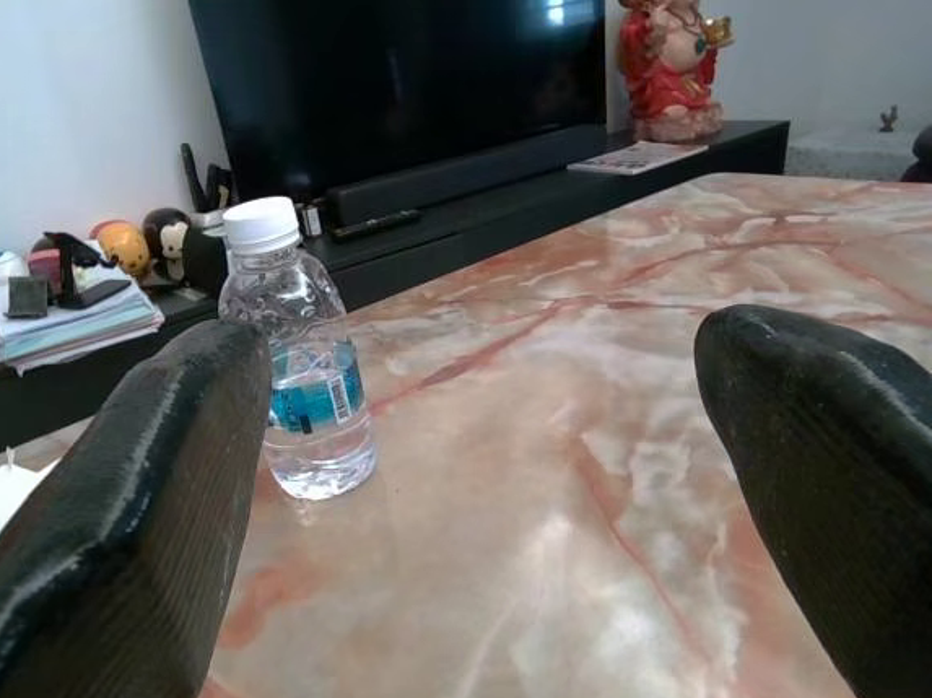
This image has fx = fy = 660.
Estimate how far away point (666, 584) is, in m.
0.240
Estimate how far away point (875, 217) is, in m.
0.541
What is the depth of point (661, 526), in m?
0.266
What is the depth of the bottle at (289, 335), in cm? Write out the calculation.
Physical span ≈ 13.8 cm
Opposite edges: (247, 202), (340, 494)
Span in the image = √((340 - 247)² + (494 - 202)²) = 306 px
Distance from the camera = focal length × physical span / span in the image = 660 × 13.8 / 306 = 29.8 cm
